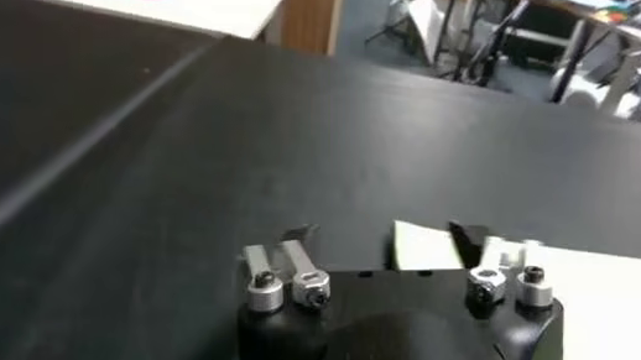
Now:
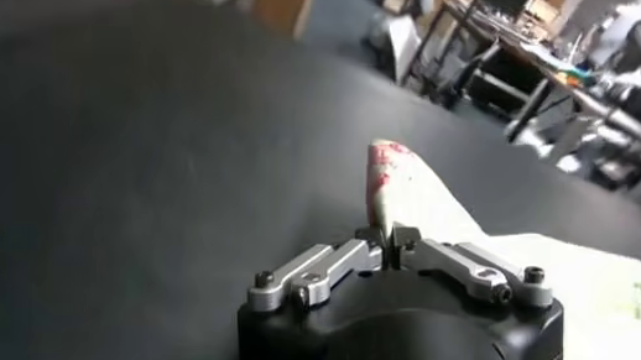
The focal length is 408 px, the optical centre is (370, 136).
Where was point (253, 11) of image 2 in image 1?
[283, 39]
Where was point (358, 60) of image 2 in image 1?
[386, 54]
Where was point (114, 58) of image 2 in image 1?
[208, 133]
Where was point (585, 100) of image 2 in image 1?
[633, 33]
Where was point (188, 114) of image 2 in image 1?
[286, 167]
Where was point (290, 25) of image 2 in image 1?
[324, 41]
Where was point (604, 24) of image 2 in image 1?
out of view
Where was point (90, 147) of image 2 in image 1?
[225, 223]
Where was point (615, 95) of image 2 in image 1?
out of view
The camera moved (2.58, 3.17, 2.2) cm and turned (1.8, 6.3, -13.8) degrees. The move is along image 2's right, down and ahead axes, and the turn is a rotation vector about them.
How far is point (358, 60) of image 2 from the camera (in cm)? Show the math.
Match in image 1: (386, 54)
Lens distortion: small
Corrected for the turn = (386, 54) rotated by (-1.8, -6.3, 13.8) degrees = (359, 68)
Shift in y = 68 - 60 = 8 px, too small to triangulate
Depth by eye: about 339.7 cm
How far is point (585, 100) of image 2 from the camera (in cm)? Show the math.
Match in image 1: (633, 33)
Lens distortion: small
Corrected for the turn = (633, 33) rotated by (-1.8, -6.3, 13.8) degrees = (587, 108)
Shift in y = 108 - 100 = 8 px, too small to triangulate
Depth by eye: about 155.8 cm
